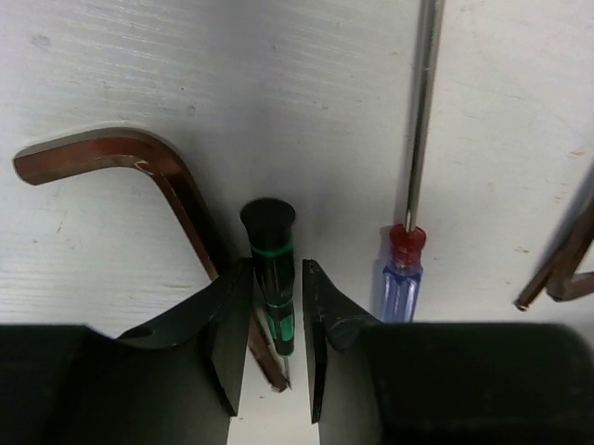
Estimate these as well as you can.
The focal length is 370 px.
Prompt: Should a person facing the camera turn left to look at the thin brown hex key at (94,150)? Return JSON.
Response: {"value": "no"}

Prompt: If you number the objects in this photo along a horizontal line so that the thin brown hex key at (94,150) gets a larger number than the green-handled screwdriver at (266,217), do you start counting from the left or right? Return JSON.
Response: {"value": "right"}

Prompt: If the items were listed from top to bottom as they appear in the image, would the thin brown hex key at (94,150) come after the green-handled screwdriver at (266,217)? Return JSON.
Response: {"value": "no"}

Prompt: A graduated filter darkens the photo progressively toward its bottom edge. Which of the thin brown hex key at (94,150) or the green-handled screwdriver at (266,217) gets darkened more? Return JSON.
Response: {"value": "the green-handled screwdriver"}

